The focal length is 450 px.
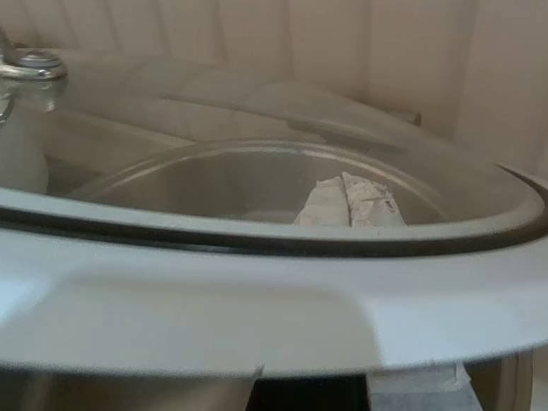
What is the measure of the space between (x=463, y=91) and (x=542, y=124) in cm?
6.2

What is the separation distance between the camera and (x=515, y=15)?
11.47 inches

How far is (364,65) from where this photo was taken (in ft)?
1.253

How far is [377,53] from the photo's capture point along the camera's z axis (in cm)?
36.8

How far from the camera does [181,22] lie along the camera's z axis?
47.7cm

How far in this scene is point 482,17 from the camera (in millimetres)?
304

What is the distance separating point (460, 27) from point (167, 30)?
0.309 meters

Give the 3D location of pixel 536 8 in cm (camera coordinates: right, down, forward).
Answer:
(16.9, -12.7, 28.1)

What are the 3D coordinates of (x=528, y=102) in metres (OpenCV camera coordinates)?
(0.186, -0.076, 0.318)

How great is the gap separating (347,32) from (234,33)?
4.86 inches

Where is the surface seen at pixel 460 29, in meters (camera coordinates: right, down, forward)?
(0.134, -0.126, 0.318)

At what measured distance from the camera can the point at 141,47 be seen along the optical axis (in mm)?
534

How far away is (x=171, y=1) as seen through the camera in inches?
18.39

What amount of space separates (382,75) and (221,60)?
181 millimetres

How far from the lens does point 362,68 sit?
385mm

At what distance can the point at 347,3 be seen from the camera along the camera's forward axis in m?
0.358
